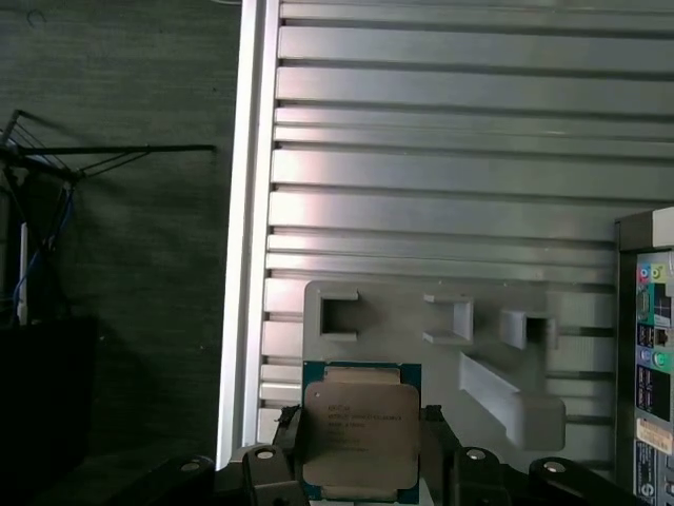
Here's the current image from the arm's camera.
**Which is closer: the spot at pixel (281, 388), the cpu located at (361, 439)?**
It looks like the cpu located at (361, 439) is nearer.

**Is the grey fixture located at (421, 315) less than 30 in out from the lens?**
Yes

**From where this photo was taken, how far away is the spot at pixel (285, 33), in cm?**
I'd estimate 39.6 cm.

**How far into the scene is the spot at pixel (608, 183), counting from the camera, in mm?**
About 381 mm from the camera.

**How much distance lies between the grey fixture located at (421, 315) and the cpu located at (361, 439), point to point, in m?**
0.233 m or so.

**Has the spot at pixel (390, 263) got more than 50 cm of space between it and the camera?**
No

